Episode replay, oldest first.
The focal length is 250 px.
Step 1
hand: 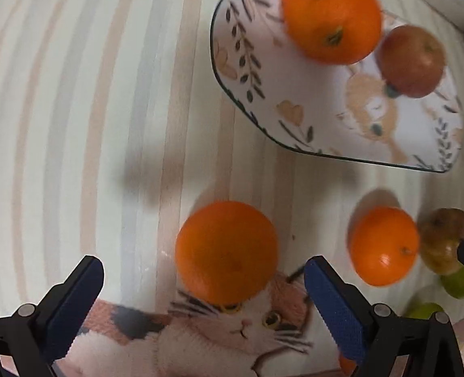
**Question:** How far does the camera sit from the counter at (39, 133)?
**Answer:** about 157 mm

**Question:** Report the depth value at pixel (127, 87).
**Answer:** about 166 mm

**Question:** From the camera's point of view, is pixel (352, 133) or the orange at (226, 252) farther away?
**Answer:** pixel (352, 133)

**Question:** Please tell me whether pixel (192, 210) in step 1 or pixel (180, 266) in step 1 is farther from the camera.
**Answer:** pixel (192, 210) in step 1

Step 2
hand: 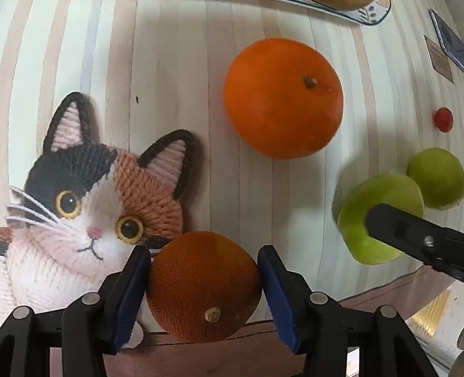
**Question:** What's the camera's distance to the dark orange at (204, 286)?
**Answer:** about 83 mm

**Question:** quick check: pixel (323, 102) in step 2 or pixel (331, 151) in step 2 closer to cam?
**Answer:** pixel (323, 102) in step 2

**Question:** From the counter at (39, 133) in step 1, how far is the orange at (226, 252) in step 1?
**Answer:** about 178 mm

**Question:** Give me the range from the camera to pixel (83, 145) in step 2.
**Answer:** about 116 mm

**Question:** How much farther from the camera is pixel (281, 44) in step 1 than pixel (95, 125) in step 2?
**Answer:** 55 mm

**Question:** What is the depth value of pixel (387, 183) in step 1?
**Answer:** about 192 mm

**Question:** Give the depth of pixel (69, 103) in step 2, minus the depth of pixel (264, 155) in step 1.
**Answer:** -68 mm

